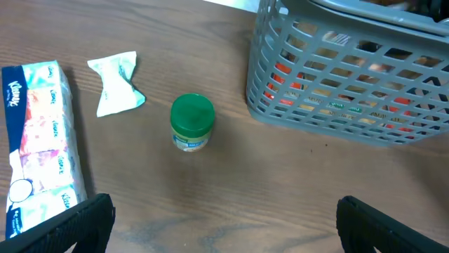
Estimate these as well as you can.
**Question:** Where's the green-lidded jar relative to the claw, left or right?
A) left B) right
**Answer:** A

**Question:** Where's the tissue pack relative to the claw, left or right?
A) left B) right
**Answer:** A

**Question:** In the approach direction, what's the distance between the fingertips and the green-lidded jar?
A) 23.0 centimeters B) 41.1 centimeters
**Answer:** A

